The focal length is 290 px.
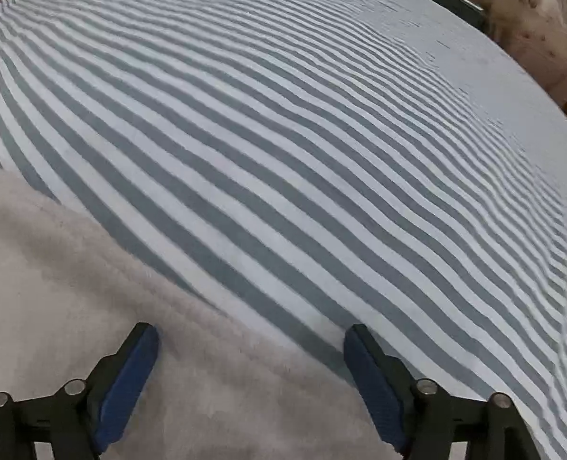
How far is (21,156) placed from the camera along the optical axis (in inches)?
5.25

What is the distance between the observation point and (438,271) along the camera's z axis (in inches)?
6.03

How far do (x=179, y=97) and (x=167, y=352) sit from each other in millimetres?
160

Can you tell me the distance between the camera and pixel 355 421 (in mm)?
109

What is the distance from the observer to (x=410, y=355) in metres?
0.12

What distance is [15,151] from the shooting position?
134 millimetres

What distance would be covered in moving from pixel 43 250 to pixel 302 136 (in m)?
0.17

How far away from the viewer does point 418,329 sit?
13.3cm

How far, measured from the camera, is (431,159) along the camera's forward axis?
197mm

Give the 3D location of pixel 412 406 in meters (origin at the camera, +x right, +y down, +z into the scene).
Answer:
(0.040, 0.050, 0.068)

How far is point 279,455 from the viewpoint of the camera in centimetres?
10.1

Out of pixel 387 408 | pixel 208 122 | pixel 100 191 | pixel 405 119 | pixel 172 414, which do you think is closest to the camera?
pixel 387 408

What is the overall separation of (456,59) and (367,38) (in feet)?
0.61

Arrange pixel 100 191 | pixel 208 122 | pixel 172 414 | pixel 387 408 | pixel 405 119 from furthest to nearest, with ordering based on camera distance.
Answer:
pixel 405 119
pixel 208 122
pixel 100 191
pixel 172 414
pixel 387 408

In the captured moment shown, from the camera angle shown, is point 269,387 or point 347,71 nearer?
point 269,387

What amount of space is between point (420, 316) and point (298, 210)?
0.09m

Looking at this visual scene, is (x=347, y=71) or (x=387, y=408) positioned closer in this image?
(x=387, y=408)

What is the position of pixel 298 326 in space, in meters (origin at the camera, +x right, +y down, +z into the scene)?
(0.007, 0.042, 0.123)

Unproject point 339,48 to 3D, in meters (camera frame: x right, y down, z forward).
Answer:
(0.061, -0.182, 0.248)

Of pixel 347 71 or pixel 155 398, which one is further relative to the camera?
pixel 347 71

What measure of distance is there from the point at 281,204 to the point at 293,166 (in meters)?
0.03

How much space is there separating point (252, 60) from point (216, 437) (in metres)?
0.25

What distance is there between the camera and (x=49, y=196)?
12.5 centimetres
